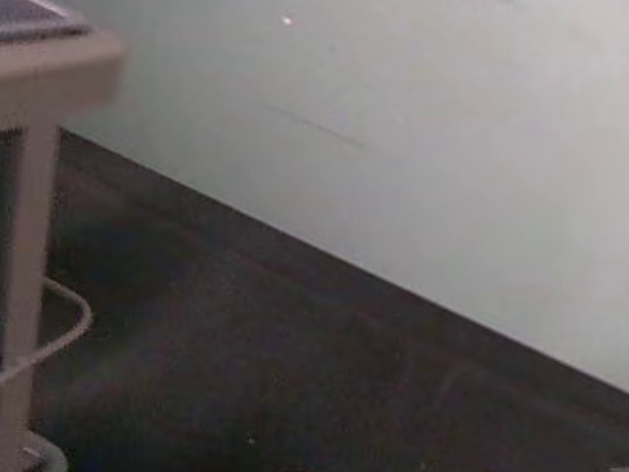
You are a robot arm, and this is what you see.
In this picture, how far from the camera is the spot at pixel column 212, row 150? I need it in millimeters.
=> 815 millimeters
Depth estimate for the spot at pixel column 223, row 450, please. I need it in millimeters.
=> 297 millimeters
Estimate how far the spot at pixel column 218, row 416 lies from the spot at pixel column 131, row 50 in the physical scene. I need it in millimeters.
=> 587 millimeters
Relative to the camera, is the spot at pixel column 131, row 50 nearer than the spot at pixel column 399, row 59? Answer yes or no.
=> no
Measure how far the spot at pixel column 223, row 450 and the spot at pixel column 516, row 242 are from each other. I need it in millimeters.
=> 480 millimeters
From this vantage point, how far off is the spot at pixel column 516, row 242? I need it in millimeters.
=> 710 millimeters
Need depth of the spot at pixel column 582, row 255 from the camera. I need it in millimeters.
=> 687 millimeters
